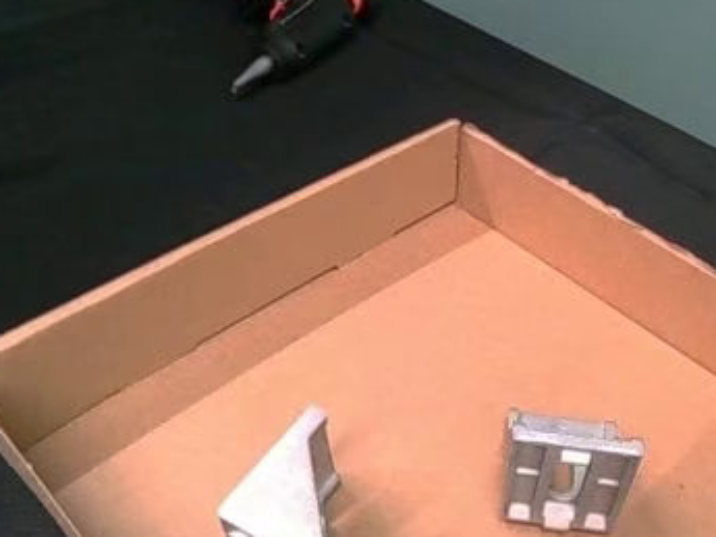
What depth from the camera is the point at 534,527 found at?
0.237 m

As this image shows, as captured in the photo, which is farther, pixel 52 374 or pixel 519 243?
pixel 519 243

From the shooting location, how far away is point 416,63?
451mm

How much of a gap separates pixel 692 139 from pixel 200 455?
0.918ft

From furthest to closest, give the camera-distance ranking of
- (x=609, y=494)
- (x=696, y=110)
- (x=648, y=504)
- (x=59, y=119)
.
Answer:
(x=696, y=110)
(x=59, y=119)
(x=648, y=504)
(x=609, y=494)

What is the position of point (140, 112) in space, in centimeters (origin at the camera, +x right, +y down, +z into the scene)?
(-10.4, -7.5, 41.5)

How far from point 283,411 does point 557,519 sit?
0.315 feet

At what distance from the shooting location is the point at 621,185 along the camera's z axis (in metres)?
0.367

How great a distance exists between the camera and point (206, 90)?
0.430 m

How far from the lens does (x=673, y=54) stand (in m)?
0.692

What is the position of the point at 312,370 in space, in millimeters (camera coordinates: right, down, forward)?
(-15, 35, 286)

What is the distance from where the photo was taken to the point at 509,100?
42.3 cm

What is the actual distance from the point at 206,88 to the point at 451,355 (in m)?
0.217

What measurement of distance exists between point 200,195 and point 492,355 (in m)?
0.152

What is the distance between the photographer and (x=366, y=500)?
0.808 feet

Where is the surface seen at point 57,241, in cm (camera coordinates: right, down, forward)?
(-11.8, -1.0, 34.4)

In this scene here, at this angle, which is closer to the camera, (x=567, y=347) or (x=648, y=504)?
(x=648, y=504)

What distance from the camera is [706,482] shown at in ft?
0.809

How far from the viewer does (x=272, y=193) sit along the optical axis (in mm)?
367

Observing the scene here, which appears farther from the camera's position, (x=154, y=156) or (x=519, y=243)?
(x=154, y=156)

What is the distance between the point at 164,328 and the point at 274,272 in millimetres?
45

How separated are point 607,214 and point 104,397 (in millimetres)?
184

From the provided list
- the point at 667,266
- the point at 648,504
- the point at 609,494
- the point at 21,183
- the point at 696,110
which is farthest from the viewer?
the point at 696,110
